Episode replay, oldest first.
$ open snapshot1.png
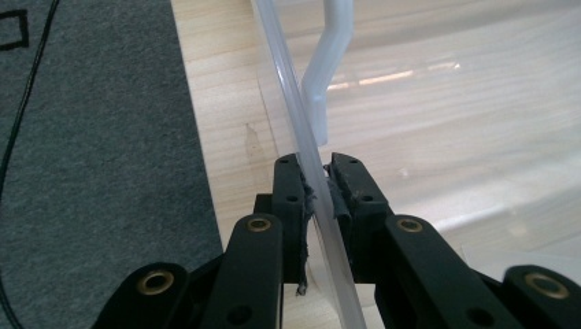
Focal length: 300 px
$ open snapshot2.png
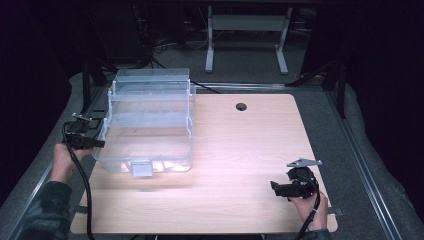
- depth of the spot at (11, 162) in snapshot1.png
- 76.7 centimeters.
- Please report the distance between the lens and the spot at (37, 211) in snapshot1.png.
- 74.9 centimeters.
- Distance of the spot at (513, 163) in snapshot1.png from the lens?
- 19.8 centimeters.
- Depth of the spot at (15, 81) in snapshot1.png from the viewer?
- 80.8 centimeters.
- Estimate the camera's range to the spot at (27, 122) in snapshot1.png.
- 78.8 centimeters.
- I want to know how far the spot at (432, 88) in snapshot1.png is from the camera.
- 20.3 centimeters.
